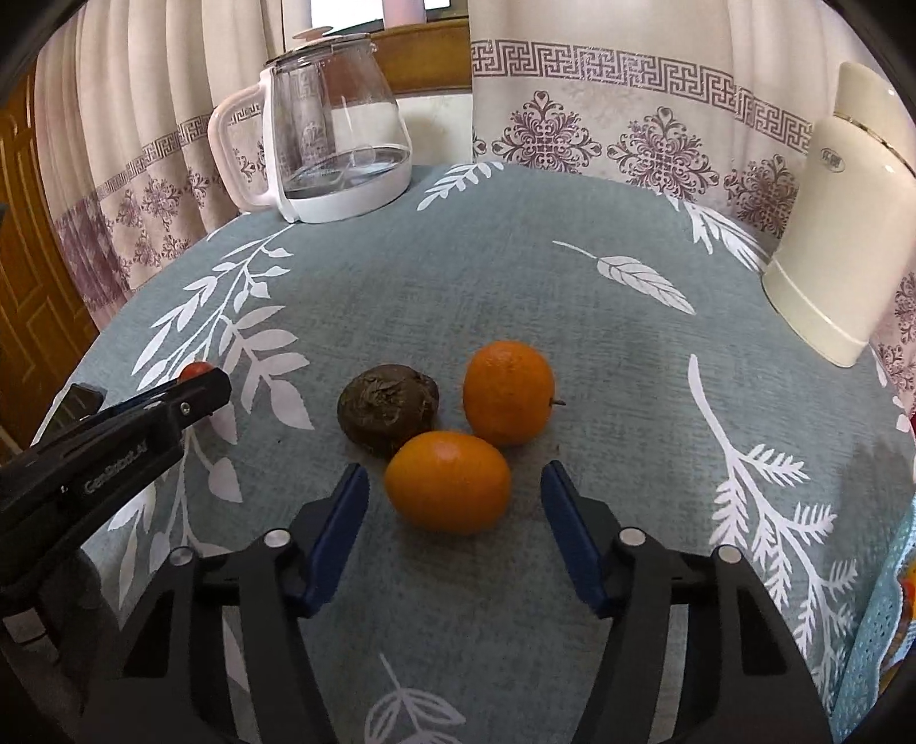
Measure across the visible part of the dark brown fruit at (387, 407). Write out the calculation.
True size ≈ 4.2 cm
Edges: (346, 435), (431, 378)
Size in pixels = sqrt((431 - 346)^2 + (435 - 378)^2) = 102 px
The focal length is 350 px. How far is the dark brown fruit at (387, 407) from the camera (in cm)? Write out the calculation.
Distance = focal length * true size / size in pixels = 350 * 4.2 / 102 = 14.4 cm
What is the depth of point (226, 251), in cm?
28.2
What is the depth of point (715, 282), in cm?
20.7
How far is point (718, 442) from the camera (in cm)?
12.6
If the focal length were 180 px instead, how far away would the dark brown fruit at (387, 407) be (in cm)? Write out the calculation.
Distance = focal length * true size / size in pixels = 180 * 4.2 / 102 = 7.4 cm
